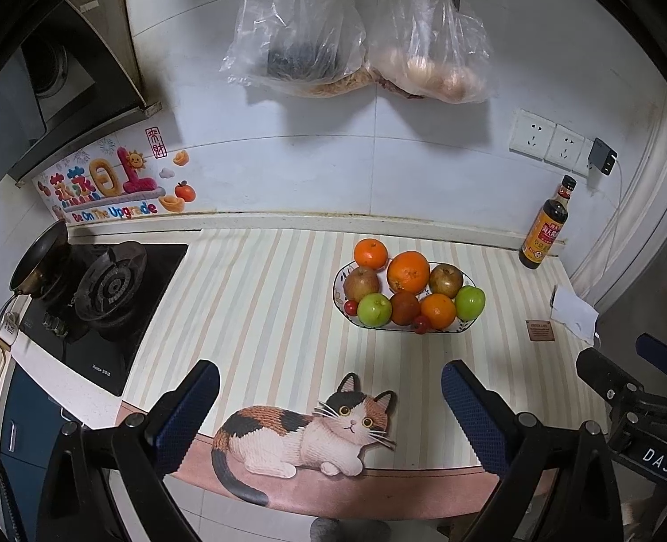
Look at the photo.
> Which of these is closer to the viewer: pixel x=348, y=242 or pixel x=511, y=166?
pixel x=511, y=166
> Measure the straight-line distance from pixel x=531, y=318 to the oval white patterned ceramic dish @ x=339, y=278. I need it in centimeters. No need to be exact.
41
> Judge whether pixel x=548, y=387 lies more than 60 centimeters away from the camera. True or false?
false
